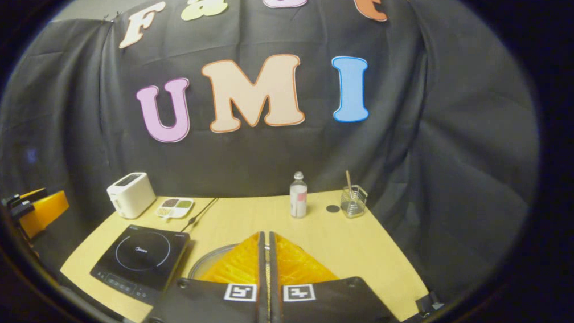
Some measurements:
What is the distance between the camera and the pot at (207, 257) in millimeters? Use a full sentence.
The distance between the camera and the pot at (207, 257) comes out to 381 mm.

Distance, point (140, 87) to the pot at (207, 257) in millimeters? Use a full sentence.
Measured in 3D, the distance from point (140, 87) to the pot at (207, 257) is 809 mm.

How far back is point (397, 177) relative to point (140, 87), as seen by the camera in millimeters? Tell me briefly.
The extra depth of point (397, 177) over point (140, 87) is 283 mm.

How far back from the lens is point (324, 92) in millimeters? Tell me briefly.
Point (324, 92) appears at a camera distance of 643 mm.

